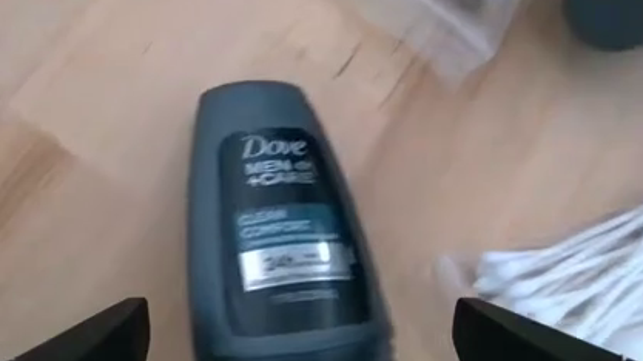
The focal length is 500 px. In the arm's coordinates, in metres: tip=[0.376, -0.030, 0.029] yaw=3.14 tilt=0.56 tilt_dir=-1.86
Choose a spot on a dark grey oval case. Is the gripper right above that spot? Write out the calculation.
Dark grey oval case: pixel (293, 278)
Where the gripper would land: (305, 324)
Error right in the picture: about -0.004 m
Error up in the picture: about 0.009 m
Picture right, in the arm's axes = (cos(yaw), sin(yaw)) = (cos(3.14), sin(3.14)) = (-1.000, 0.002)
Picture up, in the arm's axes = (-sin(yaw), cos(yaw)) = (-0.002, -1.000)
Move = error right * picture right + error up * picture up = -0.004 * (-1.000, 0.002) + 0.009 * (-0.002, -1.000) = (0.004, -0.009) m
Target = tip + move = (0.376, -0.030) + (0.004, -0.009) = (0.380, -0.039) m
Length of the move = sqrt(0.004^2 + (-0.009)^2) = 0.010 m
Lined up (within 0.02 m)? 0.010 < 0.02, so yes
